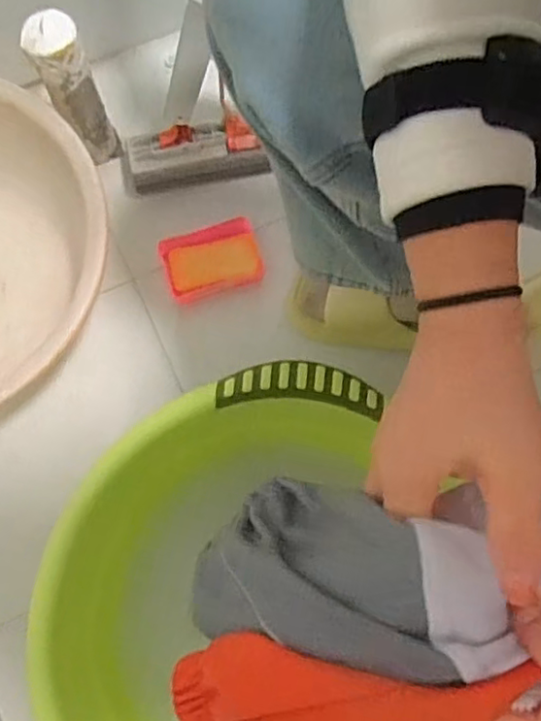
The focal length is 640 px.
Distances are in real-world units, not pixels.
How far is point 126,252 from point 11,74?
25.5cm

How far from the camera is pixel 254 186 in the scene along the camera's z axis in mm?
798

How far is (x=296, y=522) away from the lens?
0.388 metres

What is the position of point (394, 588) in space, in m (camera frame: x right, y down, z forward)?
(0.056, 0.102, 0.284)

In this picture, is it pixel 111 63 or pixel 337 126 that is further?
pixel 111 63

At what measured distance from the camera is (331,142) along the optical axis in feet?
1.229

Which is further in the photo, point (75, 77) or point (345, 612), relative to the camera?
point (75, 77)

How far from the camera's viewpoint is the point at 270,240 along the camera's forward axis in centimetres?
82.0

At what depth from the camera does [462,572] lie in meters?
0.279

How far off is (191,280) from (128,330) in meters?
0.098

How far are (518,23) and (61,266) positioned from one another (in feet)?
2.139

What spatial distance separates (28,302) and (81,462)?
21.2 centimetres

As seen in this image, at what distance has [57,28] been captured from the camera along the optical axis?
2.087ft

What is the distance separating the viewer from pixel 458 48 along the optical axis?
255 millimetres

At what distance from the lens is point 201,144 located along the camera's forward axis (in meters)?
0.768

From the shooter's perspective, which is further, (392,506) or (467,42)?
(392,506)

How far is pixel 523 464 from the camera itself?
25.5 cm

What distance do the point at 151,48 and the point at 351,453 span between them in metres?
0.614

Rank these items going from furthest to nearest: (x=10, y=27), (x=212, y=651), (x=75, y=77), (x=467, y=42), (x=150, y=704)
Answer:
1. (x=10, y=27)
2. (x=75, y=77)
3. (x=150, y=704)
4. (x=212, y=651)
5. (x=467, y=42)

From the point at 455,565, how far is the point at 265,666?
0.113m

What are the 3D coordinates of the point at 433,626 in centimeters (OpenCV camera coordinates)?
(7.1, 11.6, 27.6)

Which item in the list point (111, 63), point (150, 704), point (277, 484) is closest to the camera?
point (277, 484)

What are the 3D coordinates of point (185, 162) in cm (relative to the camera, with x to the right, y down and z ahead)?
(-10.2, -23.7, 77.0)
